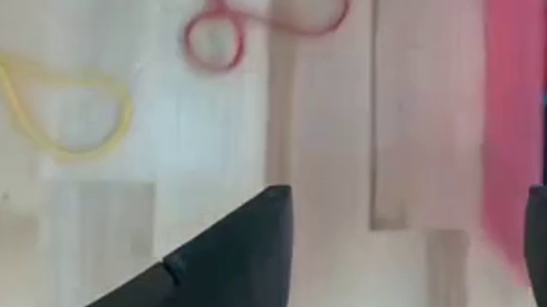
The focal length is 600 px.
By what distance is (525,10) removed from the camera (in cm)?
21.8

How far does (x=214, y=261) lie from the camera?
0.077 meters

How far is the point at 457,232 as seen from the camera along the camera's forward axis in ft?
0.836

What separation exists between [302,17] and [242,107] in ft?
0.153

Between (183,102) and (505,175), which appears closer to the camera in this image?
(505,175)

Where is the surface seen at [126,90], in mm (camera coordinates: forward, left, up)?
(255, 59, 26)

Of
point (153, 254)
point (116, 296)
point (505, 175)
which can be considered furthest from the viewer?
point (153, 254)

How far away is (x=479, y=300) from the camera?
255 millimetres

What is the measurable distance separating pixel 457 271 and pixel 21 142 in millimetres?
187

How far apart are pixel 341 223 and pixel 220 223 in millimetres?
169

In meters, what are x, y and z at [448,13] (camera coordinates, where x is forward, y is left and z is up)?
(0.256, -0.078, 0.062)

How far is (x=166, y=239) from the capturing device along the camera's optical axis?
0.254 meters

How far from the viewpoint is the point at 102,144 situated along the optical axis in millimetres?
254

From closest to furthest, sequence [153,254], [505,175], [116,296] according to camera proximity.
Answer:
1. [116,296]
2. [505,175]
3. [153,254]

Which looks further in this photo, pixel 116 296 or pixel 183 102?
pixel 183 102

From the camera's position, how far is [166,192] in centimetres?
25.5

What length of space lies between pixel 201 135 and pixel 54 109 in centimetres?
5.9

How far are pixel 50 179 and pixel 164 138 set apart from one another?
47 mm

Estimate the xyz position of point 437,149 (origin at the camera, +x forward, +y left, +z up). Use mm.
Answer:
(255, -72, 2)

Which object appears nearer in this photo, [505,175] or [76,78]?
[505,175]

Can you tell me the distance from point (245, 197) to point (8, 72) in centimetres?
10.7

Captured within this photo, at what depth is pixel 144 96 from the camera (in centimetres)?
25.5

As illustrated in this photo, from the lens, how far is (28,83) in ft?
0.835
